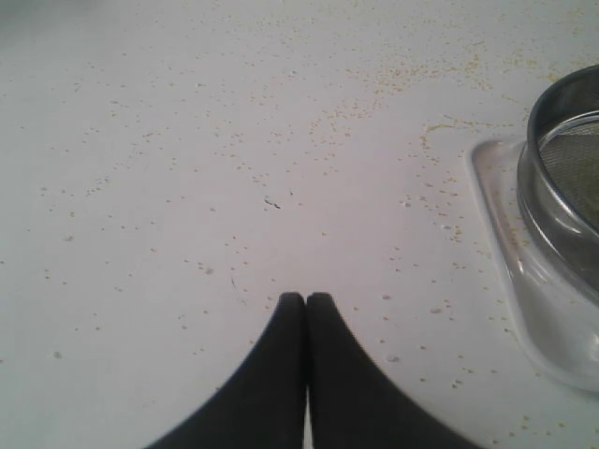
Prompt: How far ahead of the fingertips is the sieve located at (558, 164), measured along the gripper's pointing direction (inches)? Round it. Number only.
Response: 9

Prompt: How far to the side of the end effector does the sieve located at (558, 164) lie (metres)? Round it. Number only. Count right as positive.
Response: 0.18

